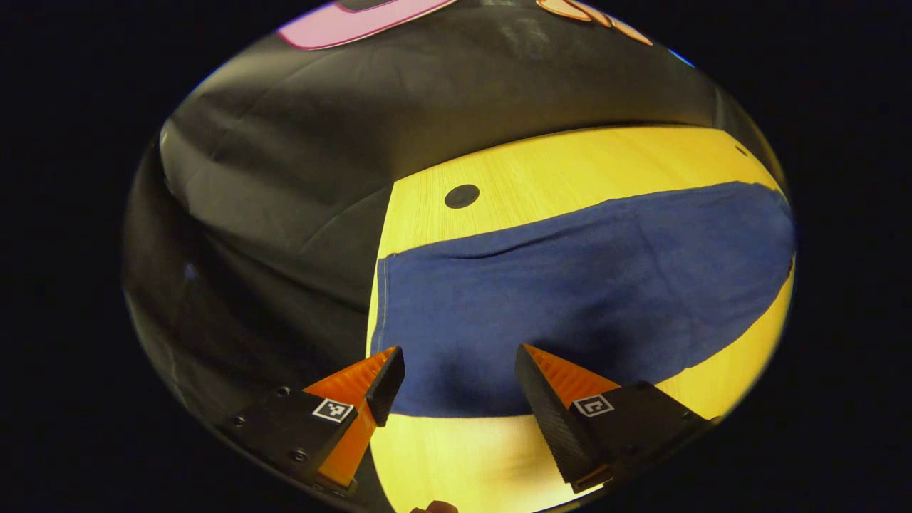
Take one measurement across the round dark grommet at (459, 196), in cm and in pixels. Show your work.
Actual span ~ 5.4 cm
Endpoints: (444, 203), (479, 189)
Span in pixels = sqrt((479 - 444)**2 + (203 - 189)**2) = 38 px
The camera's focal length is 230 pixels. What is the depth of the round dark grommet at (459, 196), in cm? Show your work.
Depth = focal length * actual span / span in pixels = 230 * 5.4 / 38 = 32.7 cm
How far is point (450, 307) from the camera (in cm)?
20.2
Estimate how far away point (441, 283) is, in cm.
22.0
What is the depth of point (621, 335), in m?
0.132
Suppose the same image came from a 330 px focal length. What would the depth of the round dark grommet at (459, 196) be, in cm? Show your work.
Depth = focal length * actual span / span in pixels = 330 * 5.4 / 38 = 46.9 cm
